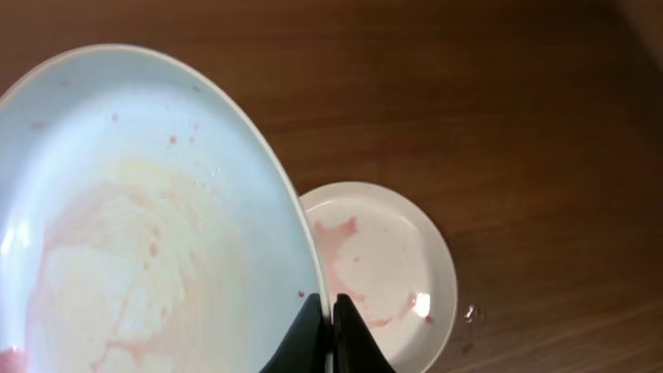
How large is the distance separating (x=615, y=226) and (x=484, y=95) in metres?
0.211

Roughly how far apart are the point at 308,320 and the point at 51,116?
0.129m

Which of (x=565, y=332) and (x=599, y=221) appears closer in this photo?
(x=565, y=332)

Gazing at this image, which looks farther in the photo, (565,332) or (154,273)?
(565,332)

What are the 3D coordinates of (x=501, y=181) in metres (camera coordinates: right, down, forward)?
(0.197, -0.004, 0.381)

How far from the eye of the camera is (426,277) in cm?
32.2

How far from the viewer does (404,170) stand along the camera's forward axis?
0.370m

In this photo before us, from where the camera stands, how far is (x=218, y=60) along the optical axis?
0.389m

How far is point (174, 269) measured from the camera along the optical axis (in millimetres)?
123

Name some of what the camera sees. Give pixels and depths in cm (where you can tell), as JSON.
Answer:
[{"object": "wooden table", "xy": [539, 123], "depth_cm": 41.9}, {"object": "pale aqua plate", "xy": [136, 207]}, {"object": "white plate", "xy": [385, 258], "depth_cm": 32.5}]

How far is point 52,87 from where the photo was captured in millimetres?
124

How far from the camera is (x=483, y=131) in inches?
15.90

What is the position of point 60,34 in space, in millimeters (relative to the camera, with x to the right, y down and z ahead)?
(-300, -168, 372)

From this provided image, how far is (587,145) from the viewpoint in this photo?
417mm

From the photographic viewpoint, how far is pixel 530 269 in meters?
0.347

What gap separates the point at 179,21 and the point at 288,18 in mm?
131

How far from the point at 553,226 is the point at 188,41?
0.467m

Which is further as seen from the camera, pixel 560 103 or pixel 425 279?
pixel 560 103
